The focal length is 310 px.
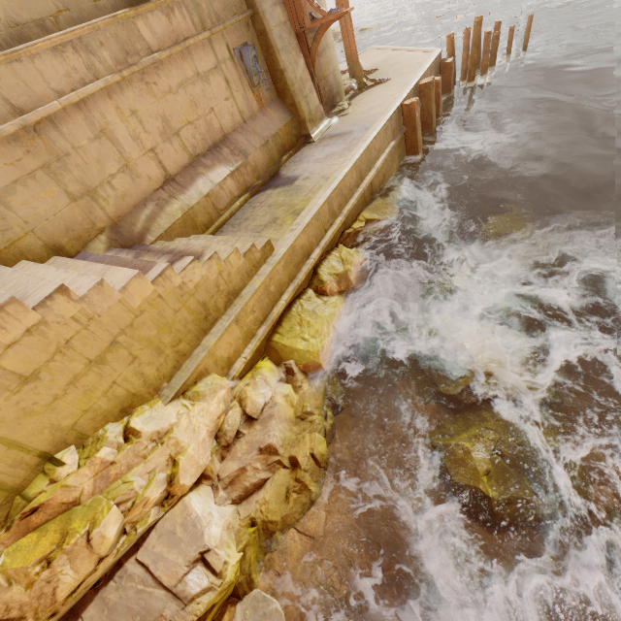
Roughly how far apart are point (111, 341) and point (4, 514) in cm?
189

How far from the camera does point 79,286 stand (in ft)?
11.5

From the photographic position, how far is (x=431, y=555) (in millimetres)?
3633

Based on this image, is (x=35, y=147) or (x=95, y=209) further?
(x=95, y=209)

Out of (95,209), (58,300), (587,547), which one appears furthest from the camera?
(95,209)

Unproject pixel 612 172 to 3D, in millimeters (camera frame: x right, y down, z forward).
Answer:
(7628, -3489, 7836)

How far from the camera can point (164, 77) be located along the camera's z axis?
244 inches

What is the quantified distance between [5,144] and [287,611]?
7.27 m

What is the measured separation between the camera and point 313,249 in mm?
6578

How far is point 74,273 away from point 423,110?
11260 millimetres

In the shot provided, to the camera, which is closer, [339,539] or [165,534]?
[165,534]

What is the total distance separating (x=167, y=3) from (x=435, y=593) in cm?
1030

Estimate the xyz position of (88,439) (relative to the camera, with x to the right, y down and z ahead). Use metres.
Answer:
(-2.55, 1.48, 3.57)

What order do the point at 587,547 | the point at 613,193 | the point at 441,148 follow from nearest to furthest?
the point at 587,547
the point at 613,193
the point at 441,148

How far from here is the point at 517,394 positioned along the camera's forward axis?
4480 millimetres

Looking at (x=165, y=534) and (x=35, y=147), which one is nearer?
(x=165, y=534)

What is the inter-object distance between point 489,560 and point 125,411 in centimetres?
463

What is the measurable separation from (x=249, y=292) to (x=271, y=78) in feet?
22.7

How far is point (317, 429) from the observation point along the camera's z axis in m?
4.80

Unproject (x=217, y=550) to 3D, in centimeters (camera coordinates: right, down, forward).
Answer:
(-109, 282, 364)

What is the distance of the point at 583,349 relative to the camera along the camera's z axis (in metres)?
4.89

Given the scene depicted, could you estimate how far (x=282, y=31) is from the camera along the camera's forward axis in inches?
316

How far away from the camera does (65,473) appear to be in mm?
3334
